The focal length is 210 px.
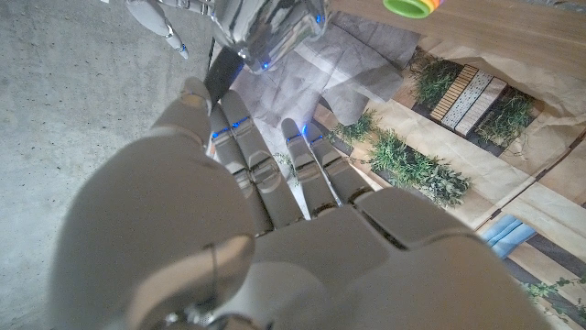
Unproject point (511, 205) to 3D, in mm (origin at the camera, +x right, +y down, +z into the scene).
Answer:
(494, 73, 455)

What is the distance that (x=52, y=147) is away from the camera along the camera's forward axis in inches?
26.95

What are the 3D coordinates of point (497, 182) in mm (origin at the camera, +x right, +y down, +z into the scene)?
(472, 27, 463)

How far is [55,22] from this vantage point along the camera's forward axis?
1.859 ft

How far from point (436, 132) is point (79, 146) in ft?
3.752

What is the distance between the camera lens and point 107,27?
0.650 metres

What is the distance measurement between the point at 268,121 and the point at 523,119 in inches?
27.41

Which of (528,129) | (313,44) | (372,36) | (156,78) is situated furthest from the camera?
(156,78)

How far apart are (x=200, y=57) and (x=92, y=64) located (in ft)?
1.233

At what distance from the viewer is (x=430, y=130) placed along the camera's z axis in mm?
514

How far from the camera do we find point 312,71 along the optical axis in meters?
0.680

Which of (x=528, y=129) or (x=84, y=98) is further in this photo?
(x=84, y=98)

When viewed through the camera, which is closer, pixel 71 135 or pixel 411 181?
pixel 411 181

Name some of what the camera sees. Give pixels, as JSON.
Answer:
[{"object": "bell", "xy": [265, 32]}, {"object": "green toy cup", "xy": [410, 7]}]

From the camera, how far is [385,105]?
55.8cm

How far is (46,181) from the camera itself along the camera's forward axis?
71.4 centimetres

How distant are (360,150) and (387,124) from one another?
10.1 centimetres

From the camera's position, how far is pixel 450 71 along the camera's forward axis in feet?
1.576
